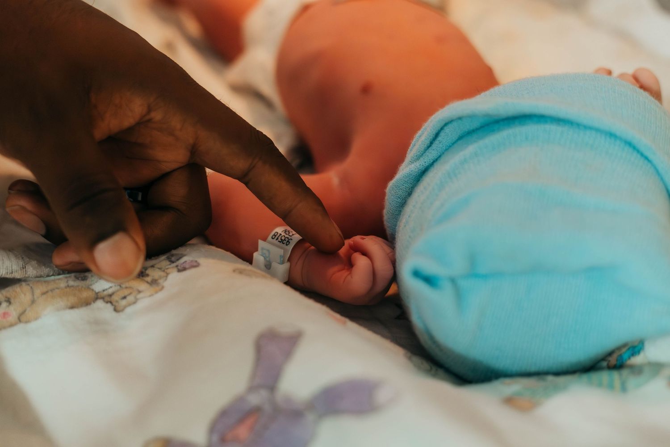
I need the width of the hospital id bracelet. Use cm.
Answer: 1.5 cm
